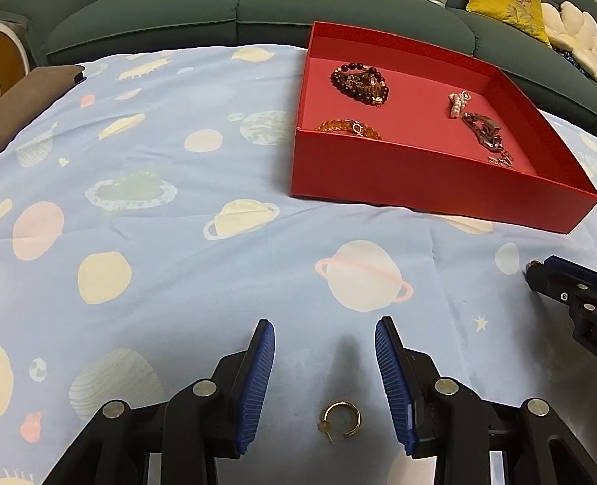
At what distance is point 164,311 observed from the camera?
0.146m

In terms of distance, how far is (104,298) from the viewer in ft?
0.478

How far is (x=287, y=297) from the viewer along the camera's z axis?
156 mm

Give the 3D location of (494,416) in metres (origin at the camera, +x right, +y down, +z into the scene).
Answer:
(0.052, 0.048, 0.063)

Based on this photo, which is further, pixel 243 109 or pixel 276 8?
pixel 276 8

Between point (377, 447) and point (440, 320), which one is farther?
point (440, 320)

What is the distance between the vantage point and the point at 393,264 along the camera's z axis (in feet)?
0.556

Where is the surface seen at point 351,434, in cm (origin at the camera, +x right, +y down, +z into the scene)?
(2.1, 8.4, 11.8)

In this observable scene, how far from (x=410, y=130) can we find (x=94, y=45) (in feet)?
3.317

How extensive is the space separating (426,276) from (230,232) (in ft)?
0.375

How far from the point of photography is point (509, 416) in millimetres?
63

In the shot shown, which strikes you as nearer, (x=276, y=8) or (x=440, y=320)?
(x=440, y=320)

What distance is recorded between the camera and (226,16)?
0.693 m

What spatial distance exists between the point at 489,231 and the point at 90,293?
25.6 centimetres

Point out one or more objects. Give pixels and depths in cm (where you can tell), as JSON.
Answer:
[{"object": "planet-print blue tablecloth", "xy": [121, 225], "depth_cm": 17.4}, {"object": "small gold open-hoop earring", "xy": [341, 419]}]

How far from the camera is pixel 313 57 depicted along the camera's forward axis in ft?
1.080

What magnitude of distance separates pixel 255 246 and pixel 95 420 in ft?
0.408

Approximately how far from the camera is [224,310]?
0.149 metres
